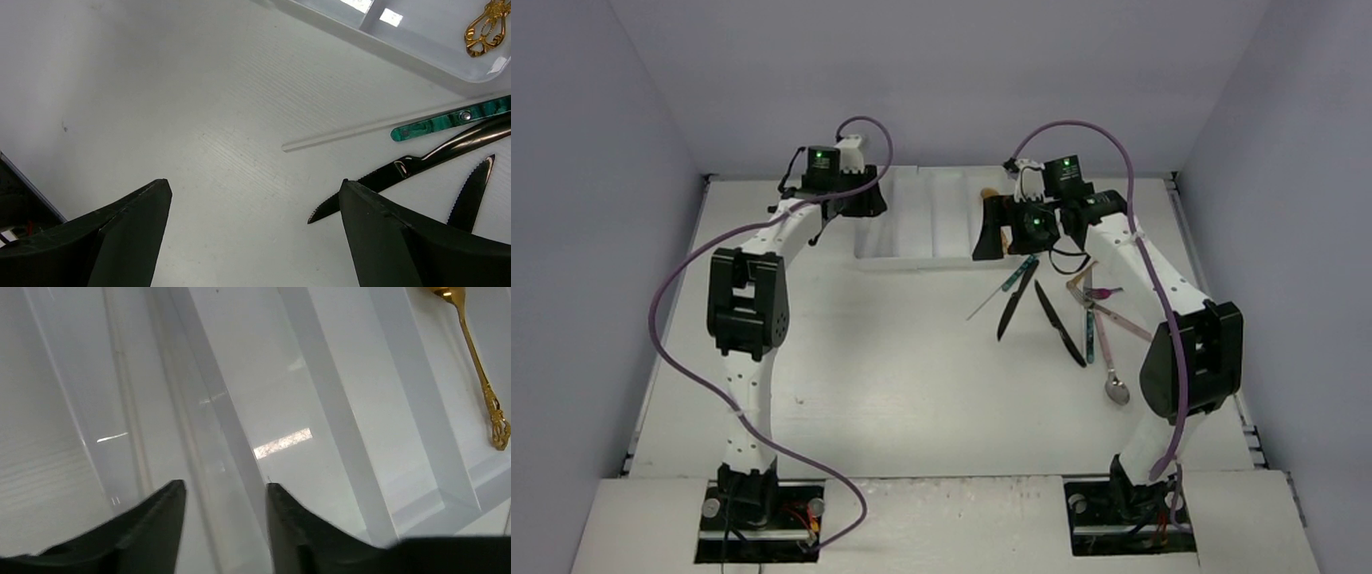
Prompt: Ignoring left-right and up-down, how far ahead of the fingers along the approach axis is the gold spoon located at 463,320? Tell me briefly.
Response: 183 mm in the pointing direction.

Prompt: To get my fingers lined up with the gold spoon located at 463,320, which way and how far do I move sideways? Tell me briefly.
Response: Something like 195 mm right.

